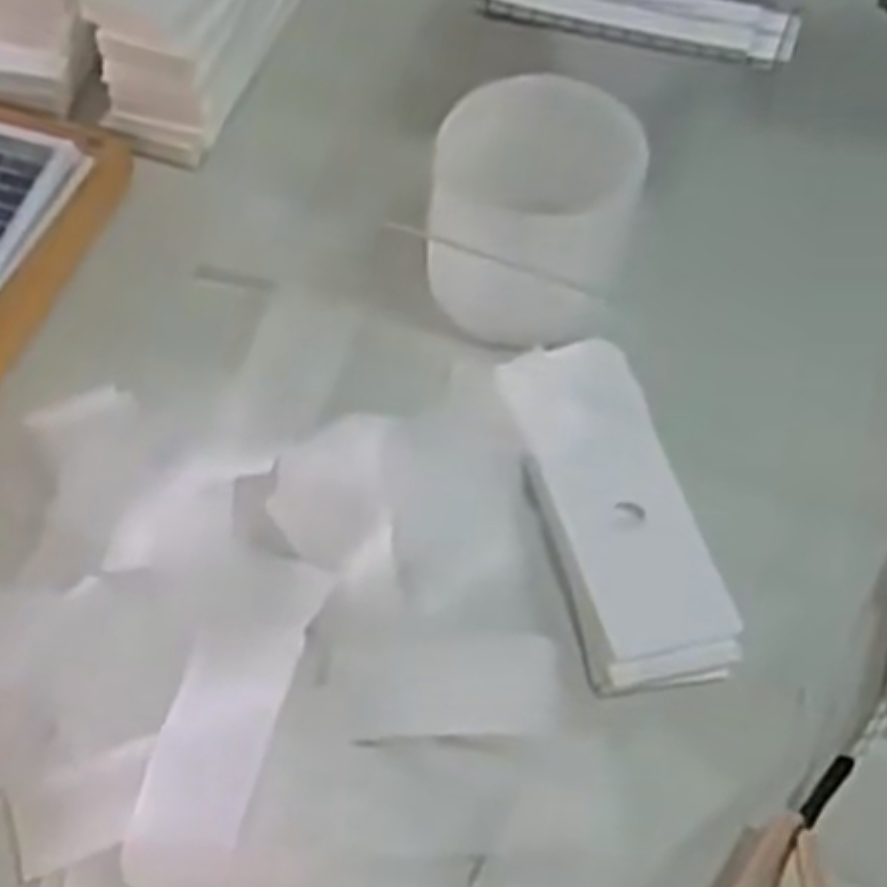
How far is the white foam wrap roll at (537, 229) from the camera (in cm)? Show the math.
Opposite edges: (537, 74), (537, 347)
Real size ≈ 12.0 cm
Size in pixels = 347 - 74 = 273 px
Focal length ≈ 1370 px
Depth = focal length × real size / size in pixels = 1370 × 12.0 / 273 = 60.2 cm
